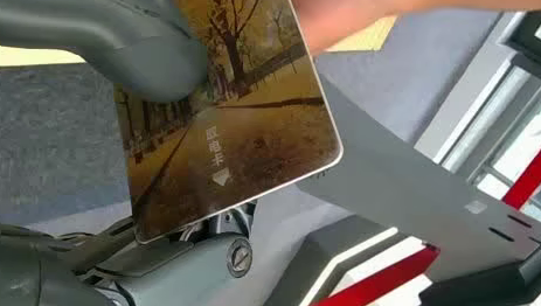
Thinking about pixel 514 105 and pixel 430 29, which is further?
pixel 514 105

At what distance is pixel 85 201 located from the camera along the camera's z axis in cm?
165.8

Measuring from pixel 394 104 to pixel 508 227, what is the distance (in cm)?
196.0

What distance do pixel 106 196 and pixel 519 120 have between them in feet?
11.26

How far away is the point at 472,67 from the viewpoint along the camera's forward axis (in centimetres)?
352.1

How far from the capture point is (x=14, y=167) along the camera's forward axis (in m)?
1.34

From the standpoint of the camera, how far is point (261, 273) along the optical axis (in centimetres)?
332.8

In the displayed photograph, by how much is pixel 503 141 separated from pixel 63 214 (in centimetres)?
358.3

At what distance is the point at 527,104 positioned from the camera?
13.281ft

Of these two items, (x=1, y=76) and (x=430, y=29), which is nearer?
(x=1, y=76)

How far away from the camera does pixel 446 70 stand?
326.5 cm

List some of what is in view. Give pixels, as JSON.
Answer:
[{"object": "golden hotel room key card", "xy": [229, 84]}]

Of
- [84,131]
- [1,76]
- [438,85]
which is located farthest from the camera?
[438,85]

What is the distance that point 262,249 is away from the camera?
305.3 centimetres

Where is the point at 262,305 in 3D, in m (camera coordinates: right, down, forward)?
(-0.078, 1.114, 3.774)

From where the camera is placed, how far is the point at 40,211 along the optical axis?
153.6cm

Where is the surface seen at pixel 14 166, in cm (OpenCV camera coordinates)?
(-72.5, 4.0, 134.0)

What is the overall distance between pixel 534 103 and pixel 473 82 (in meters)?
0.79
